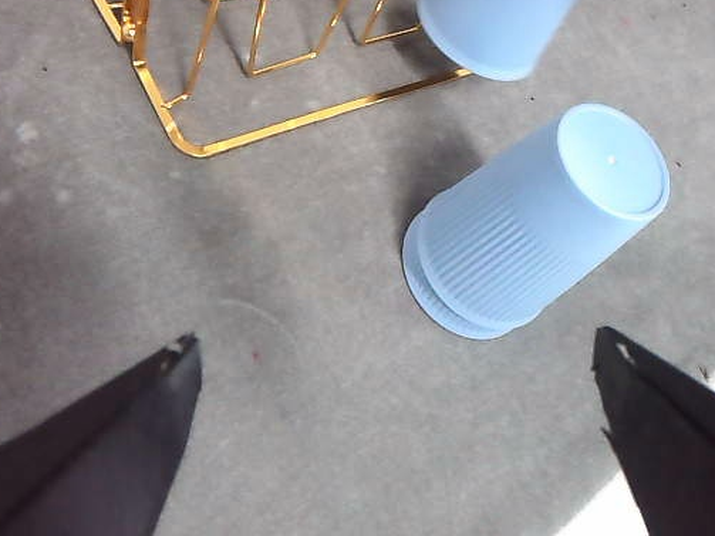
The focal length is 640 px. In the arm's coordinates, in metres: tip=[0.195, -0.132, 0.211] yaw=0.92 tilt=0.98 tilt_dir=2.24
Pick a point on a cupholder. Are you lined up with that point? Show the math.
Cupholder: at (162, 95)
Where the gripper would land if lowered straight down: (244, 496)
Gap right in the picture ≈ -0.069 m
Gap up in the picture ≈ 0.186 m
Picture right, in the arm's axes = (cos(yaw), sin(yaw)) = (cos(0.92), sin(0.92)) = (0.606, 0.796)
Picture up, in the arm's axes = (-sin(yaw), cos(yaw)) = (-0.796, 0.606)
Move = gap right × picture right + gap up × picture up = -0.069 × (0.606, 0.796) + 0.186 × (-0.796, 0.606) = (-0.190, 0.058) m
Target = tip + move = (0.195, -0.132) + (-0.190, 0.058) = (0.005, -0.074) m
Length of the move = √((-0.190)² + 0.058²) = 0.199 m
Lined up (within 0.02 m)? 0.199 ≥ 0.02, so no
